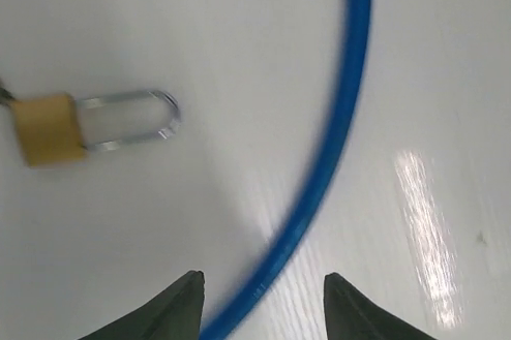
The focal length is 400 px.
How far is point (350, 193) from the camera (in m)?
0.221
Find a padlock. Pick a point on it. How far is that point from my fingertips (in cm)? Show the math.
Where the fingertips would meet: pixel (261, 280), depth ≈ 14.9 cm
Padlock: pixel (49, 133), depth ≈ 18.0 cm
Ahead = object depth - fingertip depth = 18.0 - 14.9 = 3.1 cm
Right of the fingertips ≈ -9.7 cm
Down from the fingertips ≈ -6.2 cm
Distance = √(ahead² + right² + down²) = √(3.1² + (-9.7)² + (-6.2)²) = 11.9 cm
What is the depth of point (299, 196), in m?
0.214
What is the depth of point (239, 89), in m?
0.204
